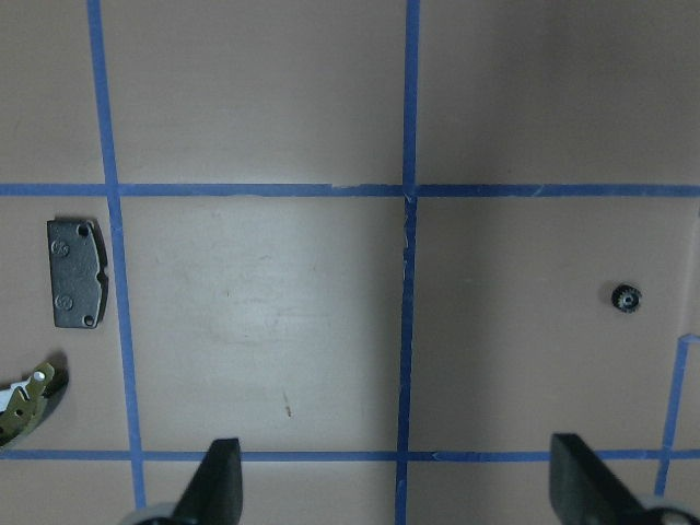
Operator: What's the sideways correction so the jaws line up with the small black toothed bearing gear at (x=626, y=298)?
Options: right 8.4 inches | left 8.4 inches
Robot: right 8.4 inches
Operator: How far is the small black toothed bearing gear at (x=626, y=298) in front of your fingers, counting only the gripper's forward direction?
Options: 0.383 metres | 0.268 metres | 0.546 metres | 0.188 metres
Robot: 0.268 metres
